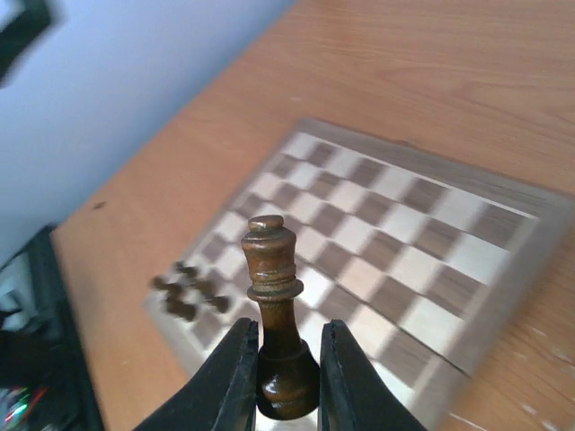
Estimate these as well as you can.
Can you tell if point 228,136 is closer to the camera than point 571,95? Write 1 for yes and 0 for no.
=> 0
How far back from the lens is point 136,294 in cm? Roughly is fine. Don't use digits.
=> forty-three centimetres
the depth at point 398,209 in cm? Roughly is fine. Don't use digits.
=> thirty centimetres
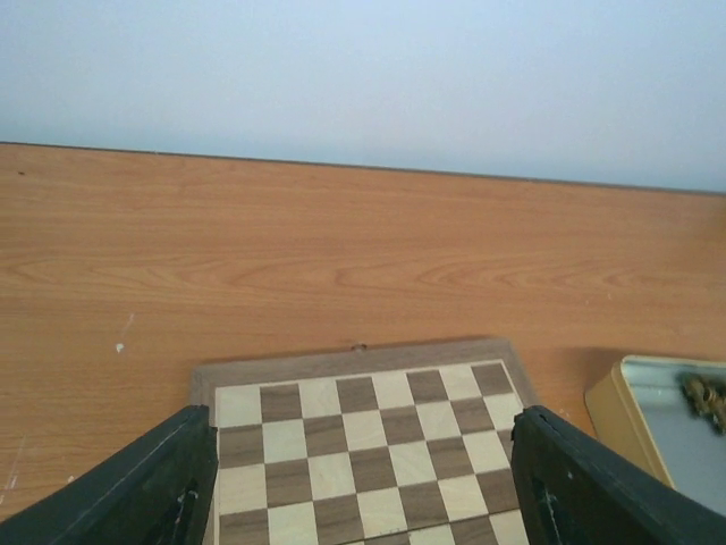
Can you tell if point 435,167 is closer to the camera than point 213,34? Write 1 for yes and 0 for no.
=> 0
How far back from the lens is point 228,284 in cm? Roughly is fine. Don't use digits.
=> forty-four centimetres
the depth at point 722,308 in cm? Roughly is fine. Don't use digits.
=> fifty-four centimetres
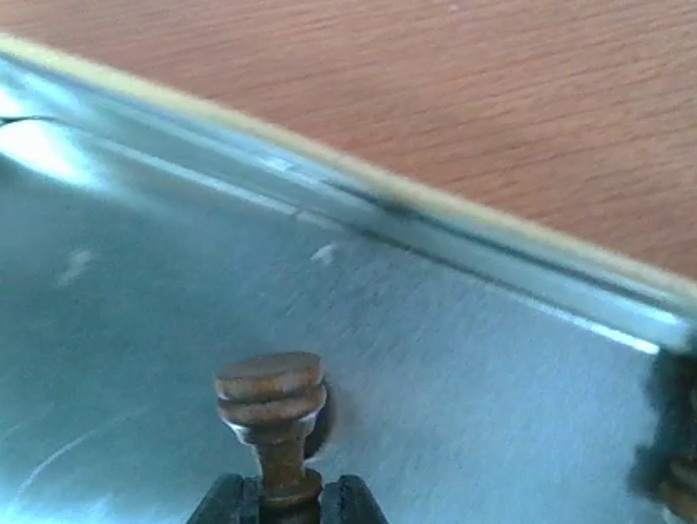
How far back from the lens is point 357,137 in cm? Roughly is fine. Don't use digits.
=> fourteen centimetres
the depth at point 72,114 in cm? Roughly is fine. Don't use digits.
=> thirteen centimetres
